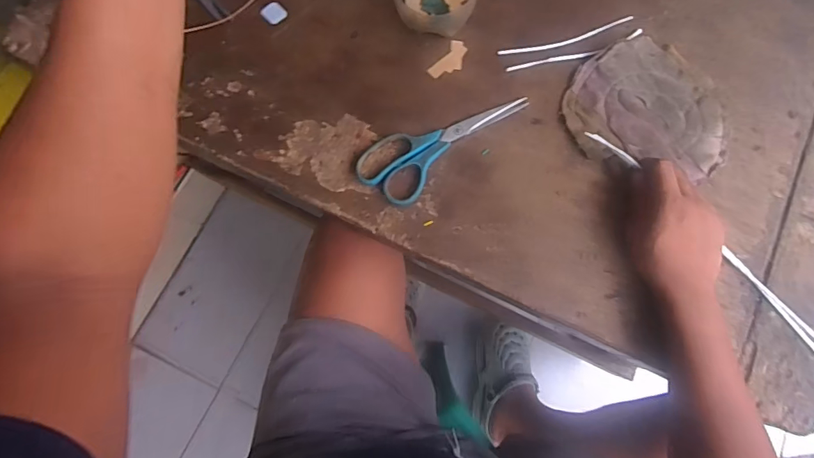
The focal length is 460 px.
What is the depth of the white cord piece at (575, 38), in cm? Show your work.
Edges: (497, 55), (634, 18)
Physical size across the view ≈ 16.9 cm
Apparent size = √((634 - 497)² + (55 - 18)²) = 142 px
Depth = focal length · physical size / apparent size = 460 · 16.9 / 142 = 54.7 cm
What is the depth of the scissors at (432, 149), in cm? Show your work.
Edges: (397, 206), (525, 97)
Physical size across the view ≈ 18.4 cm
Apparent size = √((525 - 397)² + (206 - 97)²) = 168 px
Depth = focal length · physical size / apparent size = 460 · 18.4 / 168 = 50.4 cm
